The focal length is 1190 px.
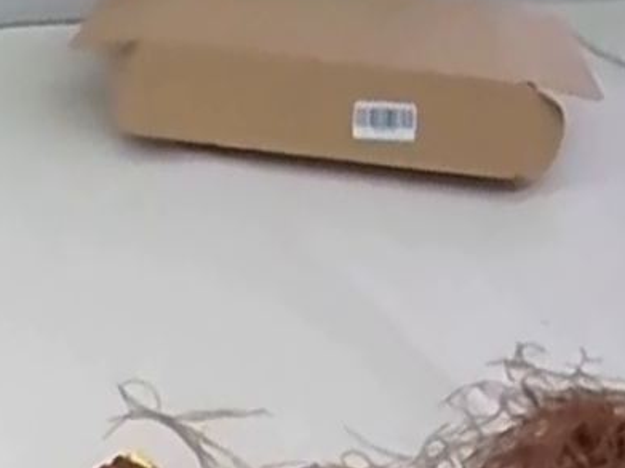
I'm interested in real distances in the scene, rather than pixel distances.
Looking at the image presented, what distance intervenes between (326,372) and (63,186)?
28.0 cm

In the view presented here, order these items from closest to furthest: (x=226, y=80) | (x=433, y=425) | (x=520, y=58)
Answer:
(x=433, y=425)
(x=226, y=80)
(x=520, y=58)

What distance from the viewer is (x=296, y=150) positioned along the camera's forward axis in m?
0.933

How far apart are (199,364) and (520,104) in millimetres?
350

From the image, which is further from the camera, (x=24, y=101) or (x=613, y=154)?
(x=613, y=154)

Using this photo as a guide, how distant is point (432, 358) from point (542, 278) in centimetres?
13.6

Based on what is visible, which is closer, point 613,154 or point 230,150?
point 230,150

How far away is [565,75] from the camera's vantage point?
1.073 meters

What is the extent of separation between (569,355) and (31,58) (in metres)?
0.502

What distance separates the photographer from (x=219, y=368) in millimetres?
692

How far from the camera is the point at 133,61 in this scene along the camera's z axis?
3.017ft

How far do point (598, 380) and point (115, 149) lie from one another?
423 mm

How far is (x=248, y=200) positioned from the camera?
2.745ft

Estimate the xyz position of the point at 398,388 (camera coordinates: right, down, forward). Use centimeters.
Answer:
(5.0, 9.0, 69.7)

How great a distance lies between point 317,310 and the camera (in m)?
0.743

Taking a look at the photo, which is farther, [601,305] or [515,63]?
[515,63]

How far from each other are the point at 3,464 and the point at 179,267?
7.60 inches

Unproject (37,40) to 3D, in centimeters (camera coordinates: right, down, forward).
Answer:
(-22.5, -15.9, 96.9)

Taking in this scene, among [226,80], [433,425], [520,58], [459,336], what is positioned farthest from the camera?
[520,58]

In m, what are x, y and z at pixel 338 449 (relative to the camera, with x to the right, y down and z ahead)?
(0.014, 0.116, 0.643)

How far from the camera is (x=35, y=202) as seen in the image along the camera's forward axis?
2.770 feet

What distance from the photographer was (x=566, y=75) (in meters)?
1.070

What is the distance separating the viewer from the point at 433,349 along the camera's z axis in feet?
2.433
